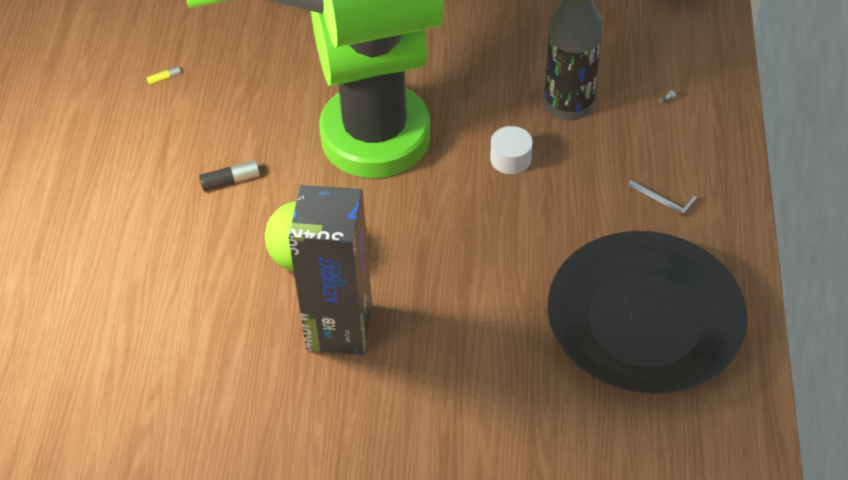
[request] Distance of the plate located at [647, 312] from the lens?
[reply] about 156 cm
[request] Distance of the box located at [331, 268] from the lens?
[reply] about 142 cm
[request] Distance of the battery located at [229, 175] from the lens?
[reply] about 168 cm
